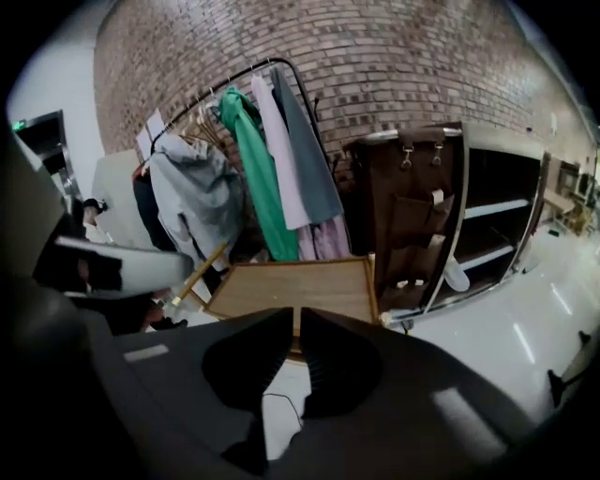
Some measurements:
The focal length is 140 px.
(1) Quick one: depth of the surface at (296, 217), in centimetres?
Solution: 48.4
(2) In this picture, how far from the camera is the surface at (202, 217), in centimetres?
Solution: 67.7
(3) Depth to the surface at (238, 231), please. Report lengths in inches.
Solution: 36.6
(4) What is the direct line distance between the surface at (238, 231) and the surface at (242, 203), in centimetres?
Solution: 20.0
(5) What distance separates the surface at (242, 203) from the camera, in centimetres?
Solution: 95.8
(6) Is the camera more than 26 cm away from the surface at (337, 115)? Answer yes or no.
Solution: yes
